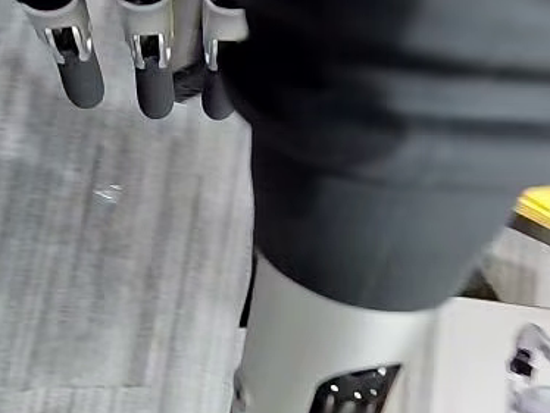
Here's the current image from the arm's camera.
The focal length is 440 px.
I'd like the distance from the camera to the spot at (353, 6). -> I'd estimate 5.0 cm.
What's the camera depth reading for the spot at (477, 252)? -> 7.1 cm, roughly.
What distance separates the spot at (108, 306) from the camera? -> I'd say 58.1 cm.
Estimate how far from the lens the spot at (231, 215) is. -> Estimated at 74.1 cm.
